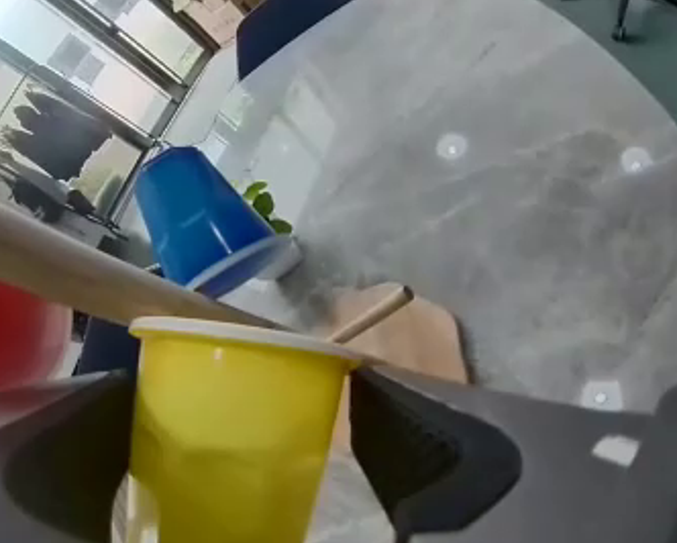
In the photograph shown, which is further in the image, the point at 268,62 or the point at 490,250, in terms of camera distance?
the point at 268,62

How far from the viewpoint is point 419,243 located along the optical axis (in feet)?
1.061

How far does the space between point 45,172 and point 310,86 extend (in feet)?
8.568

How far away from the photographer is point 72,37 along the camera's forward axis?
5.613 ft

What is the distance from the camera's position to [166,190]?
0.128 metres

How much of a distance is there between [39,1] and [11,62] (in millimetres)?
736

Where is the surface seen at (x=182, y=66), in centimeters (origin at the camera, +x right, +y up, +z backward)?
(-174.0, 243.7, -279.8)

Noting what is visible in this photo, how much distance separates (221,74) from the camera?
272.6cm

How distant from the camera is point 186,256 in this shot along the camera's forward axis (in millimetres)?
122

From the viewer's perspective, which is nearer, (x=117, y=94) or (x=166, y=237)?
(x=166, y=237)

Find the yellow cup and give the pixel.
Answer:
[215,523]

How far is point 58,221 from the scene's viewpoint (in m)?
1.963

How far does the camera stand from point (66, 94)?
1860mm

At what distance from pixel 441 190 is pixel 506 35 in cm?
25.3

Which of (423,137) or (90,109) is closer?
(423,137)

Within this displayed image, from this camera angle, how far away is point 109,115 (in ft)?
7.452

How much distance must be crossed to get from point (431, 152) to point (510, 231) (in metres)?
0.130

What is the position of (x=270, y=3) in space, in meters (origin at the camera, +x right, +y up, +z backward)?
(-0.134, 0.686, -0.599)
